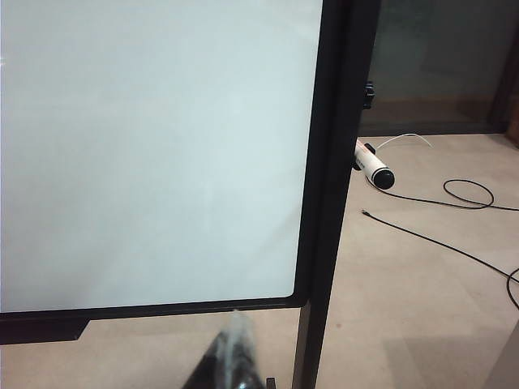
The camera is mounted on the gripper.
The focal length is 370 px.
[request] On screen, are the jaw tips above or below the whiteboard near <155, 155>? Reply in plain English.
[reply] In the frame, the jaw tips are below the whiteboard near <155, 155>.
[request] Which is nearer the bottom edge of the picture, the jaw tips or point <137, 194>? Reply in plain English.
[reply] The jaw tips are nearer the bottom of the picture than point <137, 194>.
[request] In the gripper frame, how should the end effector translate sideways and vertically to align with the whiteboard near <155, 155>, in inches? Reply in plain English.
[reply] In the end effector's frame, pointing the fingers straight at the whiteboard near <155, 155> calls for a shift of 3.3 in to the left and 1.9 in down.
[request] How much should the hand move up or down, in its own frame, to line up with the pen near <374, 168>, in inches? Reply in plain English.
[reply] The up/down move of the end effector in its own frame that lines it up with the pen near <374, 168> is 1.8 in down.
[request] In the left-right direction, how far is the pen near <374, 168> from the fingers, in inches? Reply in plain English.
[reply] The horizontal offset in the image from the tool tip to the pen near <374, 168> is 3.4 in to the right.
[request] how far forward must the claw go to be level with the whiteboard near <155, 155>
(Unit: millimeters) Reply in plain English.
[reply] The along-axis distance from the fingertips to the whiteboard near <155, 155> works out to 206 mm.
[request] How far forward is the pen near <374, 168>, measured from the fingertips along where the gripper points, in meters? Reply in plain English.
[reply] Depth-wise, along the approach, the pen near <374, 168> lies in front of the fingers by 0.184 m.
